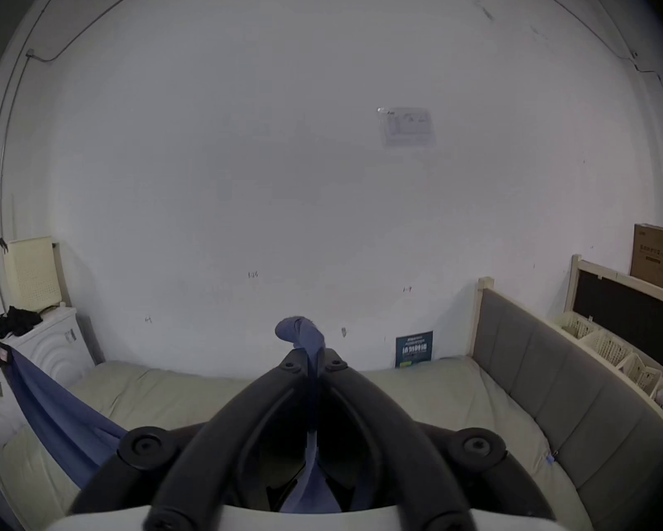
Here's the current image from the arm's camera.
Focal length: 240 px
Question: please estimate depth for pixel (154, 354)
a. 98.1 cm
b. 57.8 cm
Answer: a

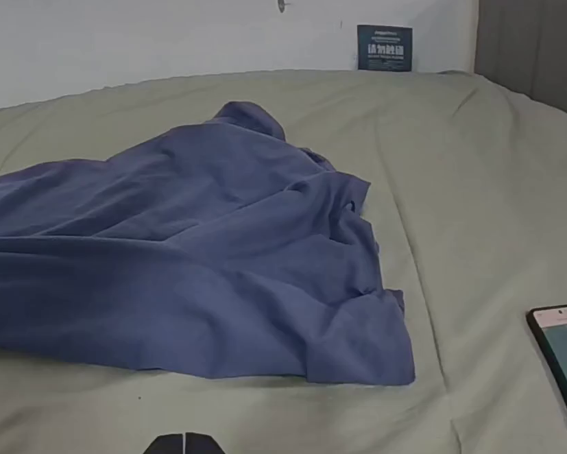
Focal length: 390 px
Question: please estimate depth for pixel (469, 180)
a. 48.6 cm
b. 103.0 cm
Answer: a

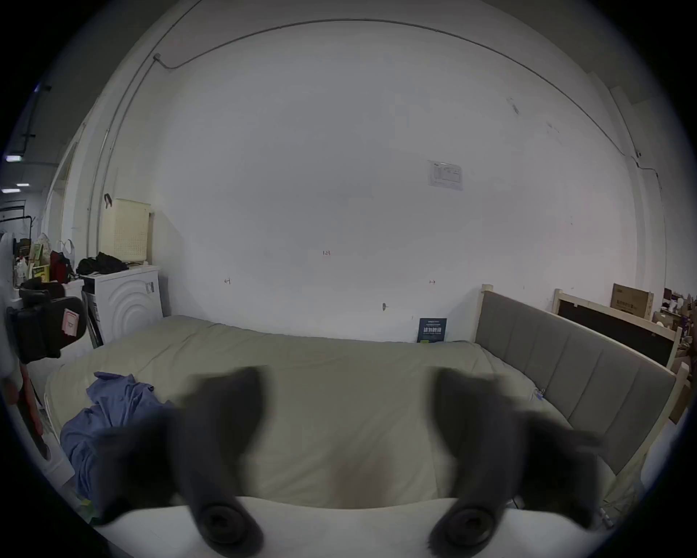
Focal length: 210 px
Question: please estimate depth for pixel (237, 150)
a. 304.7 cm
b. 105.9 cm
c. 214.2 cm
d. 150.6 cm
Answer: b

